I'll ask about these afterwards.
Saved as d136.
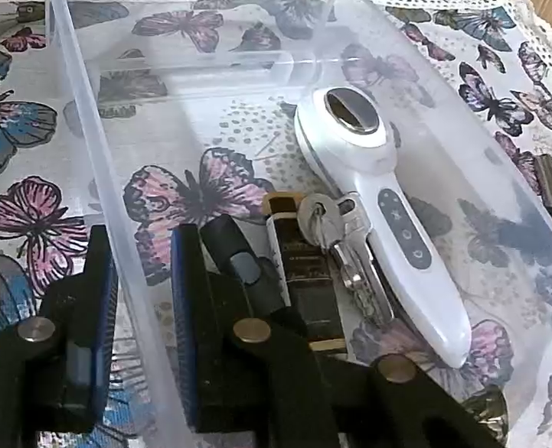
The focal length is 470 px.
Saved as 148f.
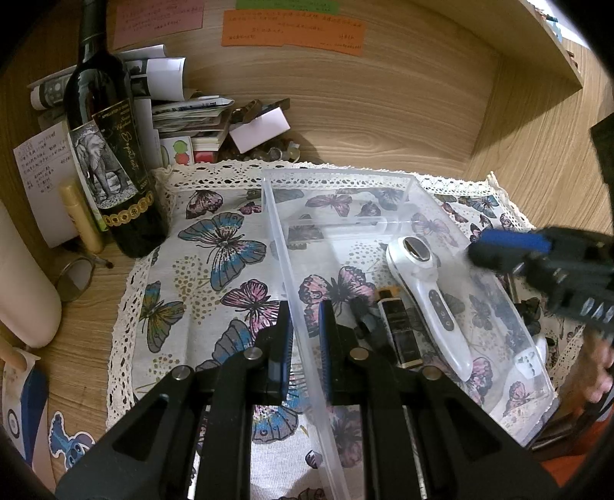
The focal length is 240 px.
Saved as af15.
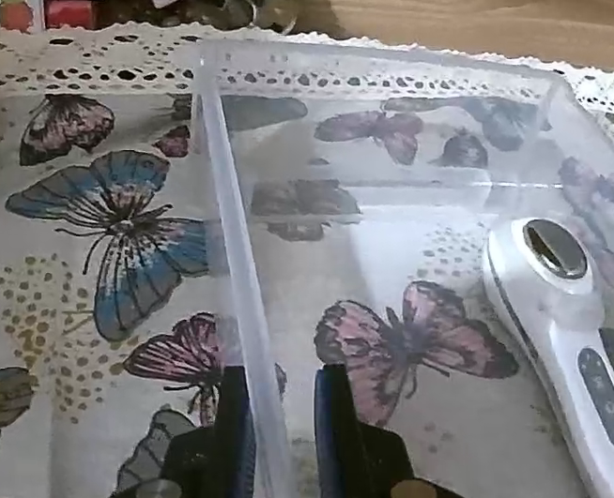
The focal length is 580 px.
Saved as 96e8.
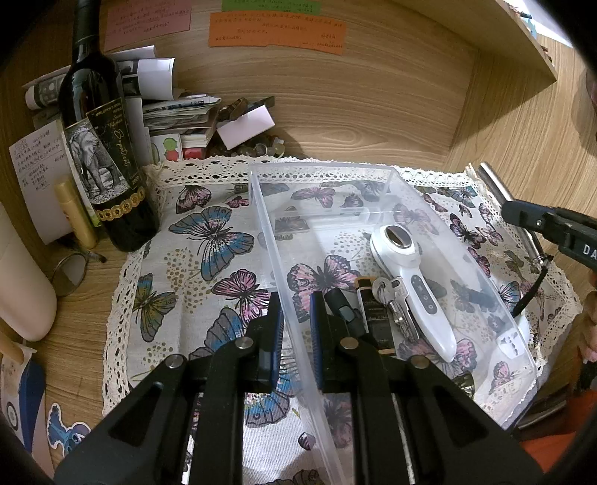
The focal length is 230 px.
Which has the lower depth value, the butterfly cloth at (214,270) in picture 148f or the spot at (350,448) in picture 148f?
the spot at (350,448) in picture 148f

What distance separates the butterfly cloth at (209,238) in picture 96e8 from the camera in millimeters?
226 millimetres

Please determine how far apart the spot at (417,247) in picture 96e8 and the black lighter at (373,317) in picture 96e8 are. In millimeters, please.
88 millimetres

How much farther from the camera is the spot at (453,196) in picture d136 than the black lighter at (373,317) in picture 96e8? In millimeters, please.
95 millimetres

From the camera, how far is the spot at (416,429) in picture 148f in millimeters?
52 millimetres

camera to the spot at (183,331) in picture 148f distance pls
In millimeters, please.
161 millimetres

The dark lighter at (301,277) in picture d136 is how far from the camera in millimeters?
190 millimetres

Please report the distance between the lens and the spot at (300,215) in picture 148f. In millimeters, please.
243 millimetres

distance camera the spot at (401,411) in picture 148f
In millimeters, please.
50 millimetres

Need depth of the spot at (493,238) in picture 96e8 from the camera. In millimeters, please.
297 millimetres

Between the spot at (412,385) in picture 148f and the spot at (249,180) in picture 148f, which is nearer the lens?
the spot at (412,385) in picture 148f

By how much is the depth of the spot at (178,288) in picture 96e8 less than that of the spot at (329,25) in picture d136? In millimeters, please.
66 millimetres

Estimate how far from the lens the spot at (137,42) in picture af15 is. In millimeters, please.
259 millimetres

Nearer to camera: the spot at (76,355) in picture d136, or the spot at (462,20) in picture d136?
the spot at (76,355) in picture d136

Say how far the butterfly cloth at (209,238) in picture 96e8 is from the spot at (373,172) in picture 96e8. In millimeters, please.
187 millimetres

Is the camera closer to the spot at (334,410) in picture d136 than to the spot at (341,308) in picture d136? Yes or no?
yes

